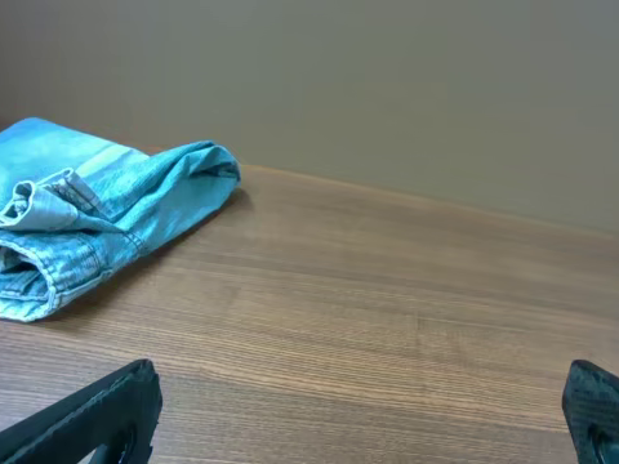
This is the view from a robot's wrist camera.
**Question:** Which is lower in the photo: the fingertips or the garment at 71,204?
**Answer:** In the photo, the fingertips appear lower than the garment at 71,204.

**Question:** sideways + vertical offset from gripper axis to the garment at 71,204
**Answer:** Move the gripper 21.9 centimeters to the left and 4.5 centimeters down.

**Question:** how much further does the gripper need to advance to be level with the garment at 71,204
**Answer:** 21.6 centimeters more.

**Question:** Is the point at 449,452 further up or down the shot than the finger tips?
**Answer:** In the shot, the point at 449,452 appears further down.

